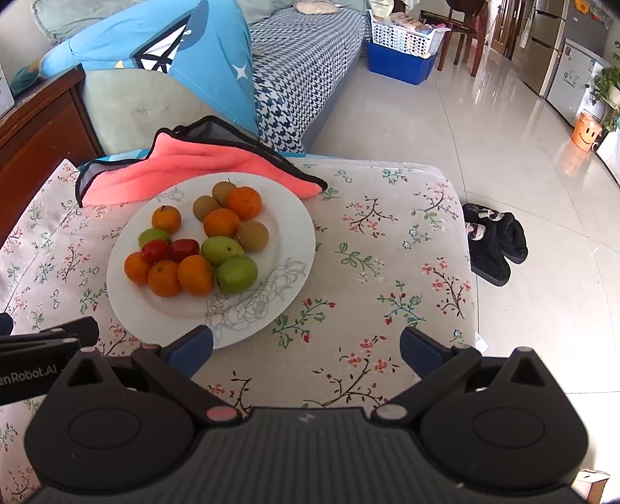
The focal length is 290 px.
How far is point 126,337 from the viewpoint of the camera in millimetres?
211

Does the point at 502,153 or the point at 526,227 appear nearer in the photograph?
the point at 526,227

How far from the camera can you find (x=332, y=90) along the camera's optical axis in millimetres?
844

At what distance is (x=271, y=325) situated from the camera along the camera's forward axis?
0.734 ft

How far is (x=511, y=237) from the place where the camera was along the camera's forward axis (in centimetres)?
62.4

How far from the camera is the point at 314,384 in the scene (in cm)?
19.6

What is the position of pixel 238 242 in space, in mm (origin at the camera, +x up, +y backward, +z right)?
(16, -247, -58)

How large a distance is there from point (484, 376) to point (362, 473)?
5.7cm

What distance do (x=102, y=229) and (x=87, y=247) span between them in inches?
1.21

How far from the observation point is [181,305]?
8.87 inches

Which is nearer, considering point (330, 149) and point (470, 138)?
point (330, 149)

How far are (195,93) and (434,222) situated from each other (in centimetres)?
33.2

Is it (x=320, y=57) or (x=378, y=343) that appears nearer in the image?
(x=378, y=343)

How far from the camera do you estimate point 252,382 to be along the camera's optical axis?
0.20 meters

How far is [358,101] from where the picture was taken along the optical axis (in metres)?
1.17

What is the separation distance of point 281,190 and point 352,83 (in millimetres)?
1361

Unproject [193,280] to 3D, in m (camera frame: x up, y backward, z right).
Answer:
(-0.015, -0.214, -0.087)
